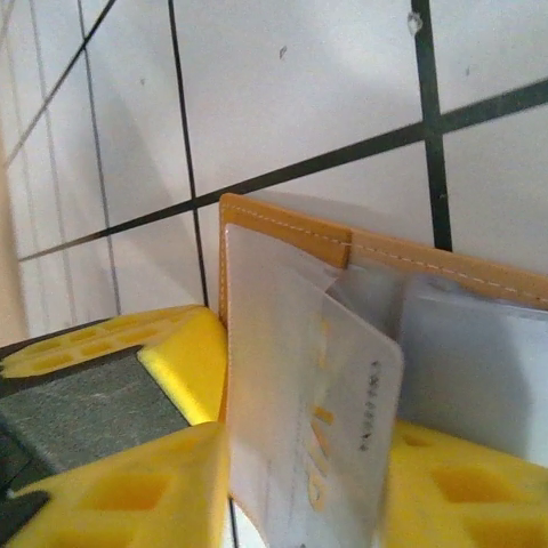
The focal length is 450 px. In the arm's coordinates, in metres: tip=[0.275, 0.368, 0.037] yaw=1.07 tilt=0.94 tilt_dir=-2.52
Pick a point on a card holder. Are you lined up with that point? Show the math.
Card holder: pixel (288, 227)
Where the gripper would land if lowered straight down: (375, 414)
Gap right in the image: about -0.026 m
Gap up in the image: about 0.045 m
Image right, in the arm's axes = (cos(yaw), sin(yaw)) = (cos(1.07), sin(1.07)) = (0.480, 0.877)
Image up, in the arm's axes = (-sin(yaw), cos(yaw)) = (-0.877, 0.480)
Move = gap right * image right + gap up * image up = -0.026 * (0.480, 0.877) + 0.045 * (-0.877, 0.480) = (-0.052, -0.001) m
New position = tip + move = (0.275, 0.368) + (-0.052, -0.001) = (0.223, 0.367) m
Distance to move = sqrt((-0.052)^2 + (-0.001)^2) = 0.052 m
Lined up (within 0.02 m)? 0.052 >= 0.02, so no
